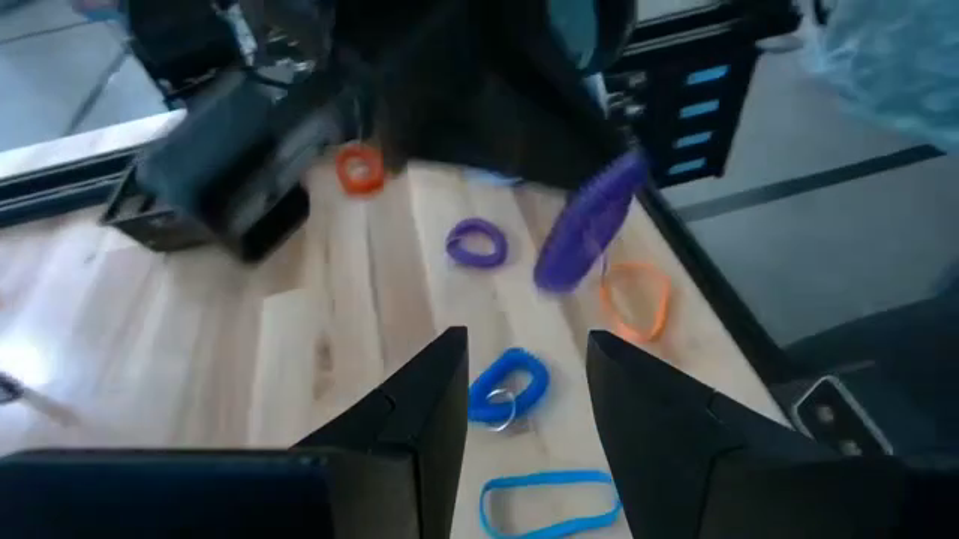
[request] How big is the gap between the gripper tips and the purple coil near column 588, row 225? No need to be exact.
[reply] 4 cm
